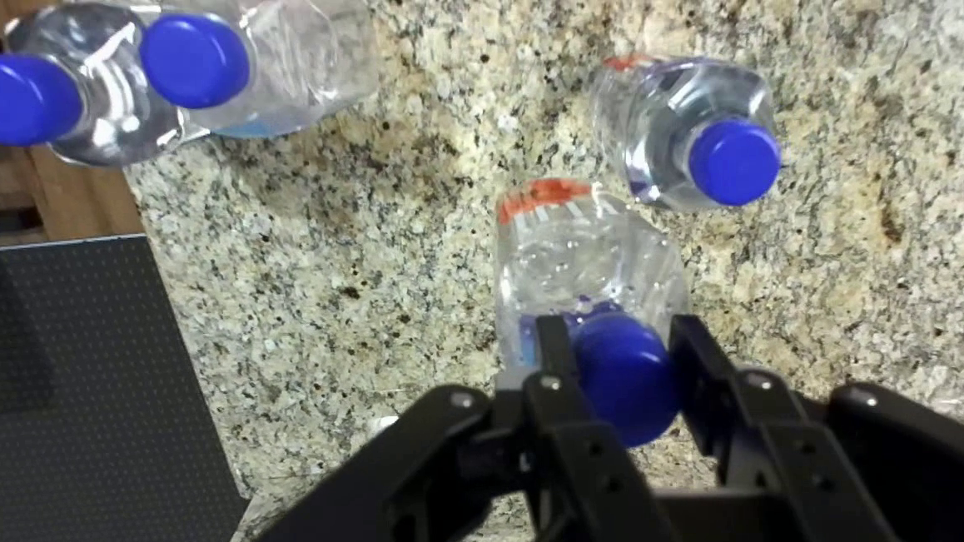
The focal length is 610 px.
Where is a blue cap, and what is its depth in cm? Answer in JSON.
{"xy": [30, 105], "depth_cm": 20.8}
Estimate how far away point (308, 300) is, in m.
0.437
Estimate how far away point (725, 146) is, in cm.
22.0
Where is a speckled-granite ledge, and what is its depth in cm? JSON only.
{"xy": [866, 280], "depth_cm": 43.9}
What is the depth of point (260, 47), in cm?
23.1
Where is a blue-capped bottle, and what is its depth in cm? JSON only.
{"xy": [681, 109], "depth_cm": 24.5}
